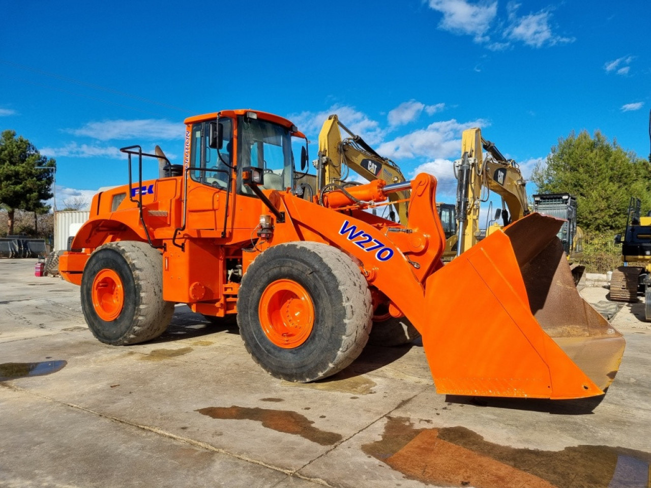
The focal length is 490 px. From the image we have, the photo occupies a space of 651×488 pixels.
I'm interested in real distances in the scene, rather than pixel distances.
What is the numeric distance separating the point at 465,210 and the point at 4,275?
17.9m

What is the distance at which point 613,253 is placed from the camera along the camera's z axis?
19.1 meters

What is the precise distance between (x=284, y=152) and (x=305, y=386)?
121 inches

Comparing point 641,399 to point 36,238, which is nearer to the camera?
point 641,399

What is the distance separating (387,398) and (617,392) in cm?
208

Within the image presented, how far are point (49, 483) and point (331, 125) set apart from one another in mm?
7438

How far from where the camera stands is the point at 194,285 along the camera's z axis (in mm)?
5551

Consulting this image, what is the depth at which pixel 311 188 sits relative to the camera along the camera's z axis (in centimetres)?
642

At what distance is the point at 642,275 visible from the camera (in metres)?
11.0

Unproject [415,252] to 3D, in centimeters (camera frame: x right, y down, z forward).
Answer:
(85, 8, 458)

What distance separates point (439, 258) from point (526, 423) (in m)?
1.64

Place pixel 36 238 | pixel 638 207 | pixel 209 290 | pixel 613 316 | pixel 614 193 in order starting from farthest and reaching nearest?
pixel 36 238 → pixel 614 193 → pixel 638 207 → pixel 613 316 → pixel 209 290

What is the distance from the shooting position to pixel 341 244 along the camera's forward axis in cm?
475

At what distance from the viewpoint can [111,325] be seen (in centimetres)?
600

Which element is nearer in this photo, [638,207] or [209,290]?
[209,290]

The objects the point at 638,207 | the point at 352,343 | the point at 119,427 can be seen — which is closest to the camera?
the point at 119,427

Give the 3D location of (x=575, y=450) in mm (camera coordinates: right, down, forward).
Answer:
(1585, 1308, 3072)

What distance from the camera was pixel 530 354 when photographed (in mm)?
3322

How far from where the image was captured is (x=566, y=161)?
29.0 m

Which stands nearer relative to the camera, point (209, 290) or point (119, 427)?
point (119, 427)

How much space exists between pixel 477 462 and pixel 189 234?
395 cm

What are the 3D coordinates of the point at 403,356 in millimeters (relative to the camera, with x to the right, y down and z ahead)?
(883, 1282, 5527)

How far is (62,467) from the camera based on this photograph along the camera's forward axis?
286 cm
